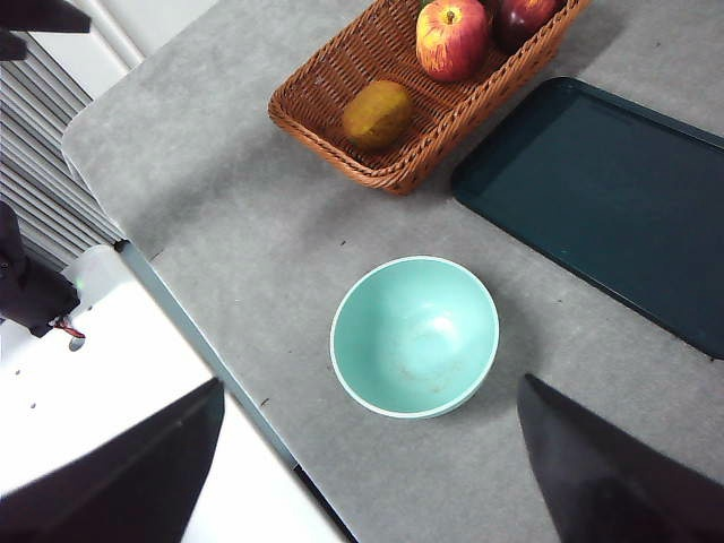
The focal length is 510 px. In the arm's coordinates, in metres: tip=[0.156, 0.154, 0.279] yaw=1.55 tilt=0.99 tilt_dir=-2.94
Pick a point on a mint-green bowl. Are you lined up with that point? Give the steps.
Mint-green bowl: pixel (414, 336)
Where the gripper would land if it went straight down: (499, 529)
Error right in the picture ≈ -0.048 m
Error up in the picture ≈ 0.139 m
Picture right, in the arm's axes = (cos(yaw), sin(yaw)) = (cos(1.55), sin(1.55)) = (0.021, 1.000)
Picture up, in the arm's axes = (-sin(yaw), cos(yaw)) = (-1.000, 0.021)
Move = error right × picture right + error up × picture up = -0.048 × (0.021, 1.000) + 0.139 × (-1.000, 0.021) = (-0.140, -0.045) m
Target = tip + move = (0.156, 0.154) + (-0.140, -0.045) = (0.016, 0.109) m
Distance to move = √((-0.140)² + (-0.045)²) = 0.147 m
Lined up (within 0.02 m)? 0.147 ≥ 0.02, so no
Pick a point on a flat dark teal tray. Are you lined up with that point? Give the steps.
Flat dark teal tray: pixel (611, 192)
Where the gripper would land if it went straight down: (499, 529)
Error right in the picture ≈ 0.123 m
Error up in the picture ≈ 0.241 m
Picture right, in the arm's axes = (cos(yaw), sin(yaw)) = (cos(1.55), sin(1.55)) = (0.021, 1.000)
Picture up, in the arm's axes = (-sin(yaw), cos(yaw)) = (-1.000, 0.021)
Move = error right × picture right + error up × picture up = 0.123 × (0.021, 1.000) + 0.241 × (-1.000, 0.021) = (-0.238, 0.128) m
Target = tip + move = (0.156, 0.154) + (-0.238, 0.128) = (-0.082, 0.282) m
Distance to move = √((-0.238)² + 0.128²) = 0.270 m
Lined up (within 0.02 m)? 0.270 ≥ 0.02, so no
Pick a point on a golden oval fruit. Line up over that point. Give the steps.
Golden oval fruit: pixel (377, 112)
Where the gripper would land if it went straight down: (499, 529)
Error right in the picture ≈ -0.058 m
Error up in the picture ≈ 0.337 m
Picture right, in the arm's axes = (cos(yaw), sin(yaw)) = (cos(1.55), sin(1.55)) = (0.021, 1.000)
Picture up, in the arm's axes = (-sin(yaw), cos(yaw)) = (-1.000, 0.021)
Move = error right × picture right + error up × picture up = -0.058 × (0.021, 1.000) + 0.337 × (-1.000, 0.021) = (-0.338, -0.051) m
Target = tip + move = (0.156, 0.154) + (-0.338, -0.051) = (-0.182, 0.103) m
Distance to move = √((-0.338)² + (-0.051)²) = 0.342 m
Lined up before the move (within 0.02 m)? 0.342 ≥ 0.02, so no
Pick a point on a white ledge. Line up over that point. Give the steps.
White ledge: pixel (125, 373)
Where the gripper would land if it went straight down: (499, 529)
Error right in the picture ≈ -0.324 m
Error up in the picture ≈ 0.138 m
Picture right, in the arm's axes = (cos(yaw), sin(yaw)) = (cos(1.55), sin(1.55)) = (0.021, 1.000)
Picture up, in the arm's axes = (-sin(yaw), cos(yaw)) = (-1.000, 0.021)
Move = error right × picture right + error up × picture up = -0.324 × (0.021, 1.000) + 0.138 × (-1.000, 0.021) = (-0.145, -0.321) m
Target = tip + move = (0.156, 0.154) + (-0.145, -0.321) = (0.011, -0.167) m
Distance to move = √((-0.145)² + (-0.321)²) = 0.352 m
Lined up before the move (within 0.02 m)? 0.352 ≥ 0.02, so no
